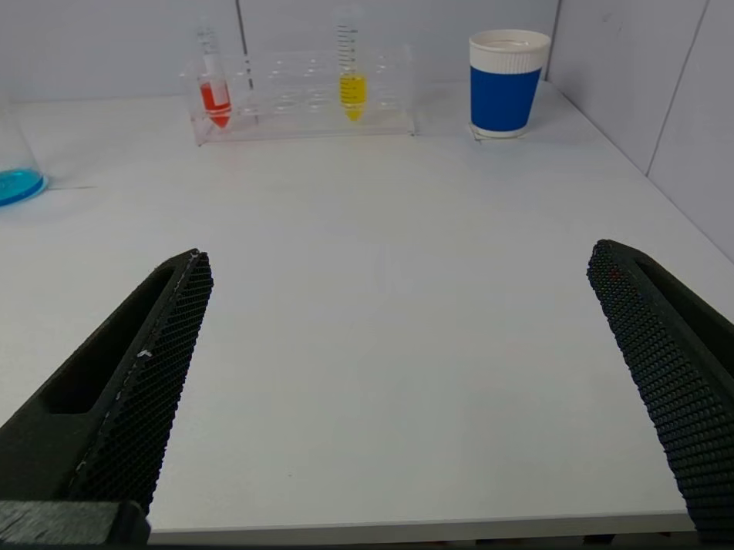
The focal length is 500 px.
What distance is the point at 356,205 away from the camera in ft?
1.40

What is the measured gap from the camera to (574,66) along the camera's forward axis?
595 mm

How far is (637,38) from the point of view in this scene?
45.8cm

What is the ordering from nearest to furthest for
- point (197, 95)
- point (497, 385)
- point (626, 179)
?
1. point (497, 385)
2. point (626, 179)
3. point (197, 95)

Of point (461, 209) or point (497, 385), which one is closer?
point (497, 385)

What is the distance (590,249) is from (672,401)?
296mm

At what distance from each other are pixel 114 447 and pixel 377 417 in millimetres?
190

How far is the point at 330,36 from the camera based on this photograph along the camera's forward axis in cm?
64.4

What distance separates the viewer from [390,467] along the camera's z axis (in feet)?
0.76

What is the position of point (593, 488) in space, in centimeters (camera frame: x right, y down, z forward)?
(10.0, 9.5, 22.1)

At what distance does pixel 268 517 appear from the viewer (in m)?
0.21

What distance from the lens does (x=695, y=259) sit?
351mm

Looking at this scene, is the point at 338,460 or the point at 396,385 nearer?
the point at 338,460

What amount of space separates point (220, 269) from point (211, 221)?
7.1cm

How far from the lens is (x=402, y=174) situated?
466 millimetres

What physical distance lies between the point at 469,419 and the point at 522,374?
44mm

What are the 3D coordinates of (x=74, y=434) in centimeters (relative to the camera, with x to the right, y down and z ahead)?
(-4.2, 2.3, 7.2)

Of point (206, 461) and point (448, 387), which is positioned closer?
point (206, 461)

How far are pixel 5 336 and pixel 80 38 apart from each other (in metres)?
0.49

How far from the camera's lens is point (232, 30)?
63.5cm

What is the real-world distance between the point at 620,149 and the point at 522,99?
108mm

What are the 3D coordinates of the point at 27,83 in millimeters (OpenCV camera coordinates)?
(-456, -257, 668)

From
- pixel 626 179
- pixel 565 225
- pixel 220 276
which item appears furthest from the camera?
pixel 626 179
